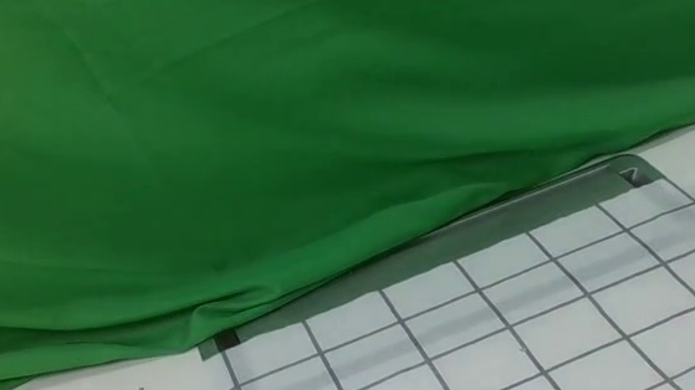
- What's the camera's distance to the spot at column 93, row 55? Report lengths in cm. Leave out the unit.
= 57.8
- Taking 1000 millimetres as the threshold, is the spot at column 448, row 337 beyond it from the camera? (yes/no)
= No
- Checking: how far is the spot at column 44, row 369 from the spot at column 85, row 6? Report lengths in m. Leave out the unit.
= 0.203
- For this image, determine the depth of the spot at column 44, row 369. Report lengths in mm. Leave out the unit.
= 631
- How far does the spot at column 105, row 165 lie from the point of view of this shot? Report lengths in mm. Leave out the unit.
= 605
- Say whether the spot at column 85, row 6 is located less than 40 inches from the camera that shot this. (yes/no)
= Yes
